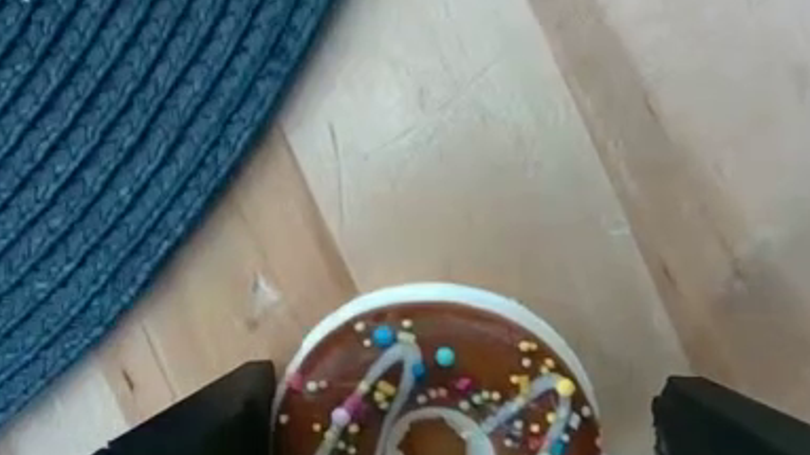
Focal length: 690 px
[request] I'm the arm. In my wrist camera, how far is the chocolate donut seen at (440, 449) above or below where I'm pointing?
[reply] Down by 3 mm.
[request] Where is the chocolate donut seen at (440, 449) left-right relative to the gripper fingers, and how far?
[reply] Left by 5 mm.
